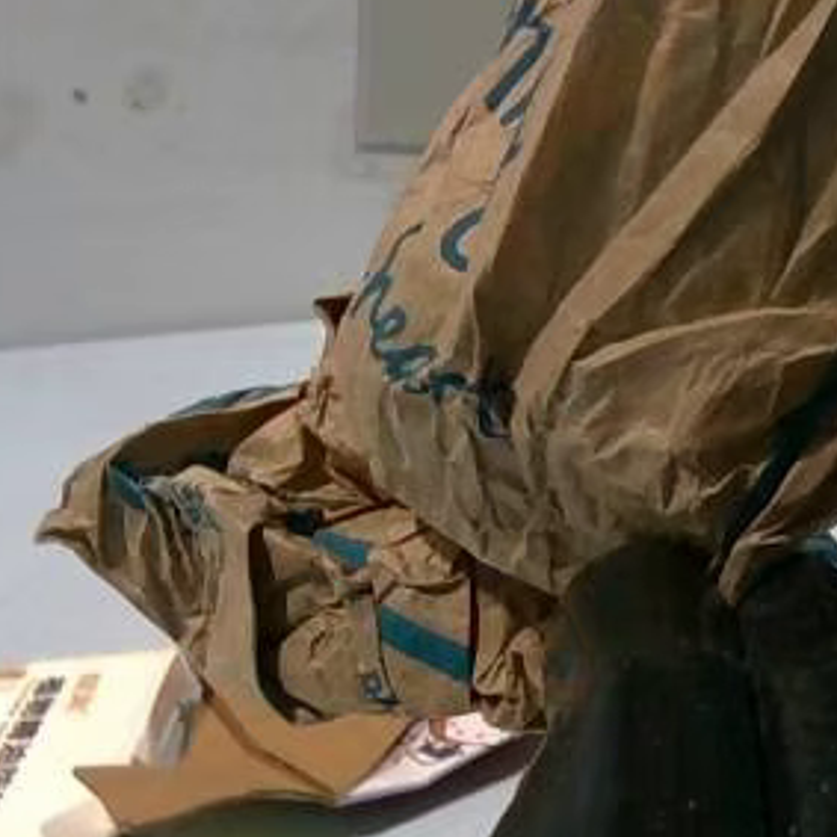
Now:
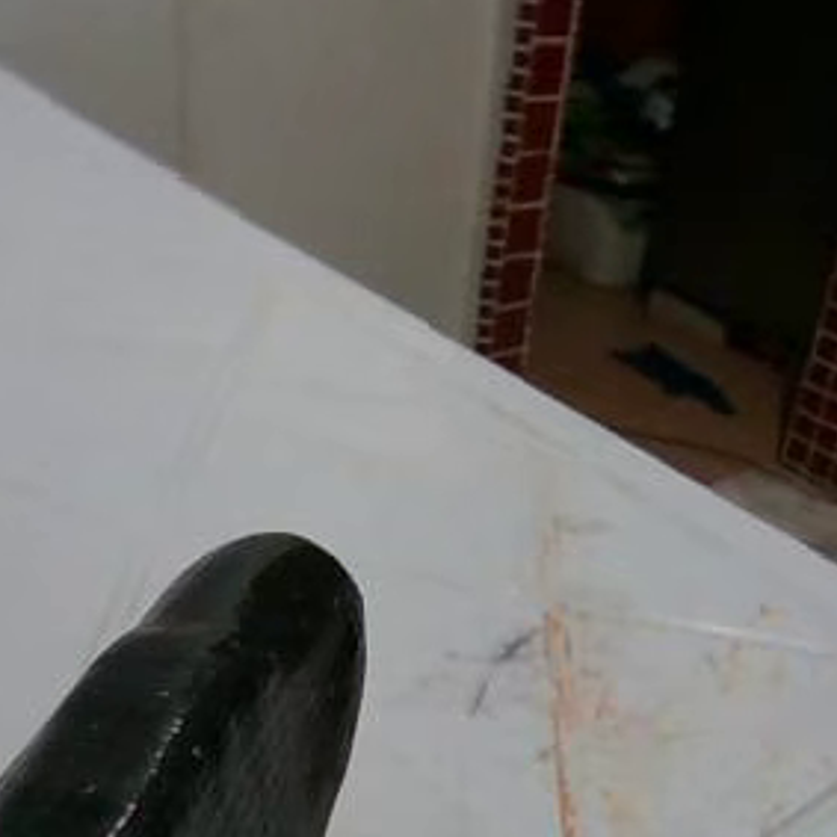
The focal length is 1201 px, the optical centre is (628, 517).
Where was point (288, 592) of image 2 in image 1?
on the gripper
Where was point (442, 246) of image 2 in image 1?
hidden
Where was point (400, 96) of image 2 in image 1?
hidden
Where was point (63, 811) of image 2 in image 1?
on the gripper
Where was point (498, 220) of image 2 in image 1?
out of view
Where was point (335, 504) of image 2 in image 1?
out of view
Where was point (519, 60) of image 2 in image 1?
out of view
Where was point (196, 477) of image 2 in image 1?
out of view
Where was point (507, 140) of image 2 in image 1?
out of view
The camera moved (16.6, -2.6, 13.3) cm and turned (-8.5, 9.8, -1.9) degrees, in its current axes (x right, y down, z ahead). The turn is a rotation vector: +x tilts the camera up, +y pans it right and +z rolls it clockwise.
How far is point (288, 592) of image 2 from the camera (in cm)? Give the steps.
Same point in image 1: it moves with the camera, so can't triangulate
Estimated depth ≈ 9.0 cm
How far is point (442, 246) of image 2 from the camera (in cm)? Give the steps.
Same point in image 1: hidden, so can't triangulate
Estimated depth ≈ 107.2 cm
